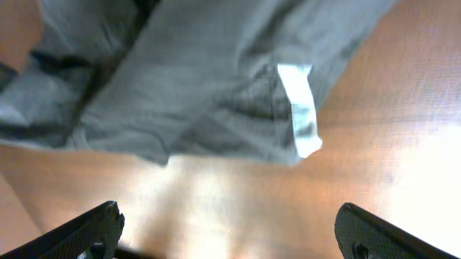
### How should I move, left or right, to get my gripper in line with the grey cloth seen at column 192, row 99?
left

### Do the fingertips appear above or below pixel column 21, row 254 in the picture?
above

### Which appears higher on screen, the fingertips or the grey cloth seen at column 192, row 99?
the grey cloth seen at column 192, row 99

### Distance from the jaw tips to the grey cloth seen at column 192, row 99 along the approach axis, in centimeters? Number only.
20.8

